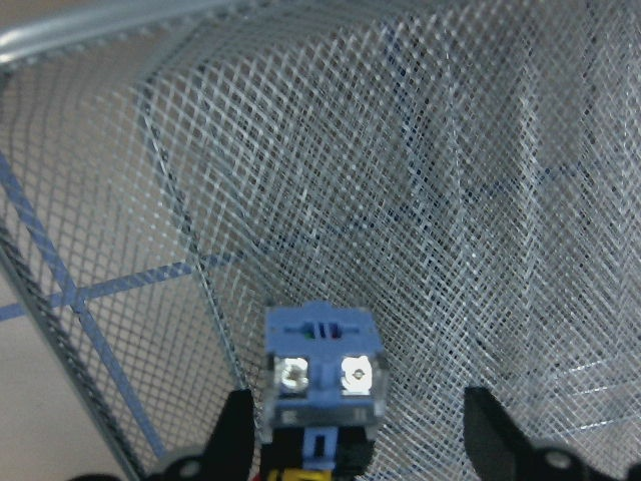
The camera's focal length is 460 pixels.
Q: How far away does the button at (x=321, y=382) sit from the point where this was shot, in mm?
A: Approximately 132 mm
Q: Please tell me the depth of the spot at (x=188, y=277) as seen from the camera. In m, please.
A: Approximately 0.307 m
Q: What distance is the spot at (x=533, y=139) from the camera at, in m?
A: Approximately 0.270 m
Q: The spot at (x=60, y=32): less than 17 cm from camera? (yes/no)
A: Yes
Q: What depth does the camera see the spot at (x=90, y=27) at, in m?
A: Approximately 0.098 m
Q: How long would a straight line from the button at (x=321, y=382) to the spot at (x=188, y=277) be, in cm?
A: Approximately 19.7 cm
